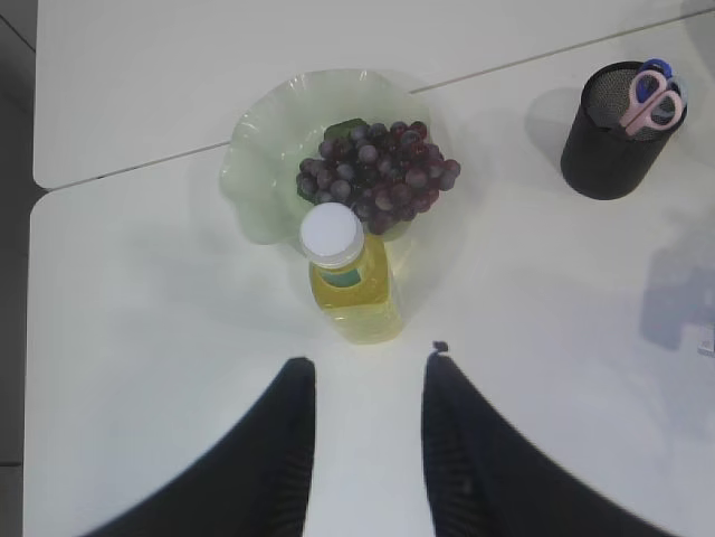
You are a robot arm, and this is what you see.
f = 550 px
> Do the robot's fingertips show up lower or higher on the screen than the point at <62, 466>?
In the photo, the robot's fingertips appear higher than the point at <62, 466>.
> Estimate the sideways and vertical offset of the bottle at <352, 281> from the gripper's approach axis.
To line the gripper up with the bottle at <352, 281> in its own frame, it should move 0.3 in to the left and 3.4 in down.
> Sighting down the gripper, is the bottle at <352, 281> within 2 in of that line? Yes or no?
No.
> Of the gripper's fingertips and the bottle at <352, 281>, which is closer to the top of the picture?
The bottle at <352, 281> is closer to the top edge than the gripper's fingertips.
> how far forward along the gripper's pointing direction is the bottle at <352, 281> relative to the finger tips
The approach depth from the fingertips to the bottle at <352, 281> is about 10.2 in.
